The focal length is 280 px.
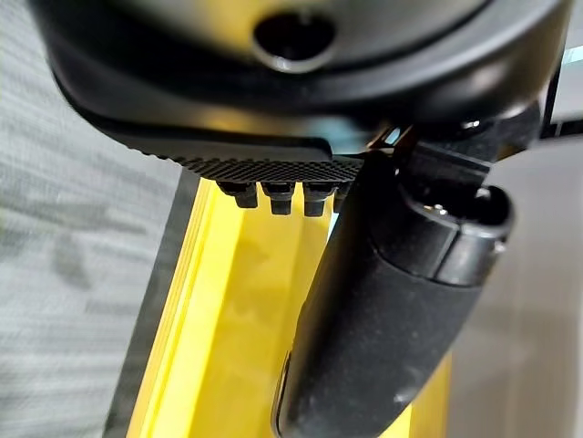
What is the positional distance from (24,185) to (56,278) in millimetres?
173

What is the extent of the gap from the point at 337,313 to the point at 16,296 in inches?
25.64

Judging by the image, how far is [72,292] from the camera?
53.3cm

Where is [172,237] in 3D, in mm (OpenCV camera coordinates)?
(-327, 20, 685)

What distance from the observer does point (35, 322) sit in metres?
0.490

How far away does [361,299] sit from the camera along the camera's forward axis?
0.208 ft

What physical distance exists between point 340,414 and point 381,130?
0.077 meters

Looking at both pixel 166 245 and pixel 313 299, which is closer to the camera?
pixel 313 299

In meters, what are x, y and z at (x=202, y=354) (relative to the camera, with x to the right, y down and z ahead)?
(-0.198, 0.243, 0.540)

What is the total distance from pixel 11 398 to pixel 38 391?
0.039 metres

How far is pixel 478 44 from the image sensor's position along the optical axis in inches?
1.61

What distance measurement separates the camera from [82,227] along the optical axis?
1.784 feet

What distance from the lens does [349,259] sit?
0.064 meters

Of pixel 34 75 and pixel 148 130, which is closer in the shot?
pixel 148 130

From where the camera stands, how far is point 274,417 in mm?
99

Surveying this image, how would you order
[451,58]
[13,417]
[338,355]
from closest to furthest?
[451,58]
[338,355]
[13,417]

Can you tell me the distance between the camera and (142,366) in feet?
2.086

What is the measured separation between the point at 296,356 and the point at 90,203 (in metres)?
0.642

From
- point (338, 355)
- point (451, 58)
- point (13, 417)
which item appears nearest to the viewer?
point (451, 58)

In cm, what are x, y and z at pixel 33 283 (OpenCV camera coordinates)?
(-48.2, 9.6, 48.8)

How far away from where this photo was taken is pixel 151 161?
0.643 m

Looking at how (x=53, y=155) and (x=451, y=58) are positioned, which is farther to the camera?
(x=53, y=155)

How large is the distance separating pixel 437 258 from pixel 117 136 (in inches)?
2.91
